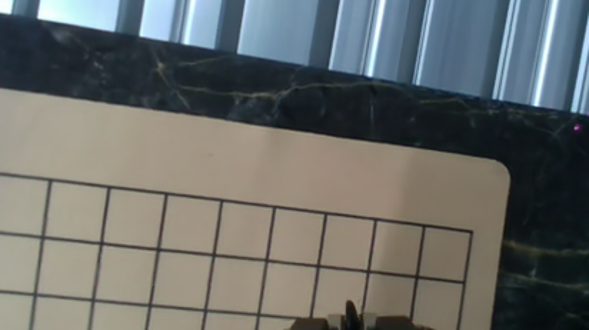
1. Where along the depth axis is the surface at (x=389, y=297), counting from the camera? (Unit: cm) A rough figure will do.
29
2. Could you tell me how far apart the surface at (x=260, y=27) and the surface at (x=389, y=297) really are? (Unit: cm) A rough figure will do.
13
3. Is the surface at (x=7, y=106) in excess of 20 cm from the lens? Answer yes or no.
yes
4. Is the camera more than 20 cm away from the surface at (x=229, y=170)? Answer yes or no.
yes
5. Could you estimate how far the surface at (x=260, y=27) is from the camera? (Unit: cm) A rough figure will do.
28
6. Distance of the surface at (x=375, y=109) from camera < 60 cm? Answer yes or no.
yes
